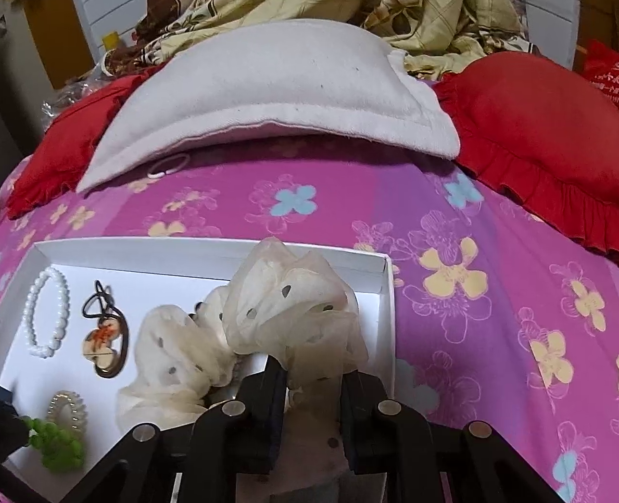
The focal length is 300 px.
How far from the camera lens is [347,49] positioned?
9.36 inches

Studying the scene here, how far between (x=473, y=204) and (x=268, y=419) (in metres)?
0.204

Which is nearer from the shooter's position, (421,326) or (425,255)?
(421,326)

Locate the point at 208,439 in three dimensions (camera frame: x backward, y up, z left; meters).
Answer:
(-0.058, -0.045, 0.024)

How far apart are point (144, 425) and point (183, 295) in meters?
0.130

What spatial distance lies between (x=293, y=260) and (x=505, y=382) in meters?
0.126

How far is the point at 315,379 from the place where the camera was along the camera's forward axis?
9.1 cm

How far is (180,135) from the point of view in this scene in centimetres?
24.9

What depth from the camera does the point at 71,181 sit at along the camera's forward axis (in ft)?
1.093

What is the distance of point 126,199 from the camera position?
0.281m

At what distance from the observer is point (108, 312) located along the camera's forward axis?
0.176 metres

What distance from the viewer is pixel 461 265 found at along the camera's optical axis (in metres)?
0.171

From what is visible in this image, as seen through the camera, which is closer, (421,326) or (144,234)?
(421,326)

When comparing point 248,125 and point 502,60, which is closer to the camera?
point 248,125

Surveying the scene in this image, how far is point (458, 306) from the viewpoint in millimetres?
156

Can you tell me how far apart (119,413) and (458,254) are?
0.212m

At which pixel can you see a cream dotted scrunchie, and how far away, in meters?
(295, 315), 0.098 meters

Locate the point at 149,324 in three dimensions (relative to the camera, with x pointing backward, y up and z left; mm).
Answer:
(-117, -32, 72)
